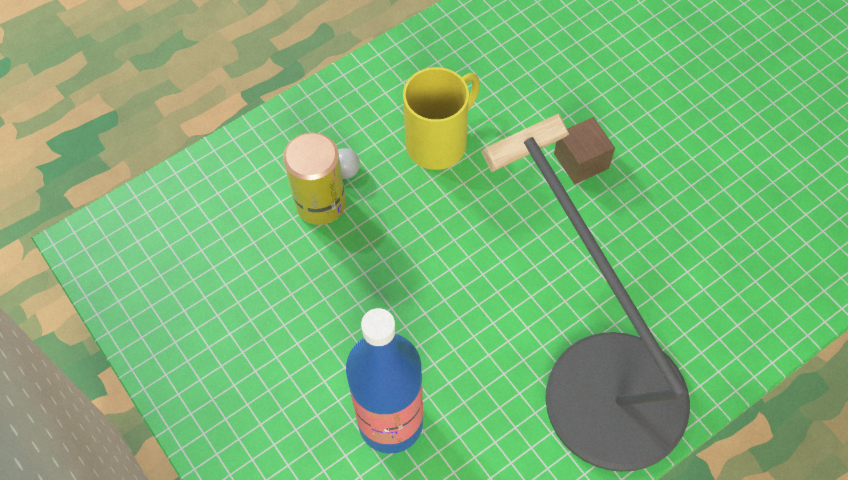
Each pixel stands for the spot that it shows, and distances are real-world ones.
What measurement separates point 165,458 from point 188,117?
0.752 meters

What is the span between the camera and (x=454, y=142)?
4.240 ft

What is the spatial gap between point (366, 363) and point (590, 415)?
32.4cm

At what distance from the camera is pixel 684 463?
186.1cm

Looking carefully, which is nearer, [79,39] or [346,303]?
[346,303]

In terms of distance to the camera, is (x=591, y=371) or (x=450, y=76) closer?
(x=591, y=371)

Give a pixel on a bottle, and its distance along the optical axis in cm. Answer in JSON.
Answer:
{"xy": [385, 385], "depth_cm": 98.4}

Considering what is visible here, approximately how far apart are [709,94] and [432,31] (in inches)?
15.51

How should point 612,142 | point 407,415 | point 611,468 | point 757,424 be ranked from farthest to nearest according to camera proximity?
point 757,424
point 612,142
point 611,468
point 407,415

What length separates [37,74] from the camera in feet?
7.444

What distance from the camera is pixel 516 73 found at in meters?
1.407

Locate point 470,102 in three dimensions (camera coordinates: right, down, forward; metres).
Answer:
(0.061, -0.182, 1.341)

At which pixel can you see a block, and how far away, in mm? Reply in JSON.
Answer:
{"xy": [584, 151], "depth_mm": 1286}

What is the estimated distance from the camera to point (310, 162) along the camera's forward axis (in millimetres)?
1202

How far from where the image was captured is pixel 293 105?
138.6 centimetres

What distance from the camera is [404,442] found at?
1.141 meters

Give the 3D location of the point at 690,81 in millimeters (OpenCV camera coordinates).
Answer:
(367, -218, 1398)

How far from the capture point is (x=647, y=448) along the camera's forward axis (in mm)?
1149

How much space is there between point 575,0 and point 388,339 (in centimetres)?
74.2
